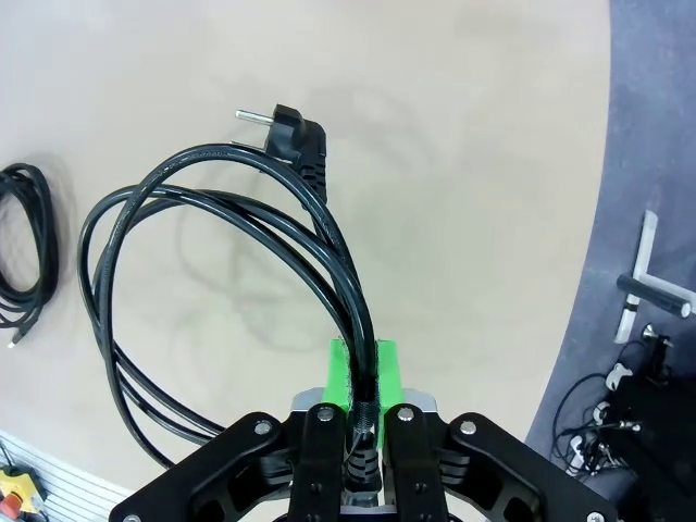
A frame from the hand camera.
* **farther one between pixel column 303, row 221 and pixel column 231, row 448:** pixel column 303, row 221
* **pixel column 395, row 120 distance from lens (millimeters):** 244
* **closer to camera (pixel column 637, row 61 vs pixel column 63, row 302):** pixel column 63, row 302
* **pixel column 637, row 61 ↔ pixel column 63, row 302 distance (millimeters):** 1692
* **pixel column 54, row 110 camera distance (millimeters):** 235
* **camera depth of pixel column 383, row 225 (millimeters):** 257
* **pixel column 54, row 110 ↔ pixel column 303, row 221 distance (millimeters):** 229
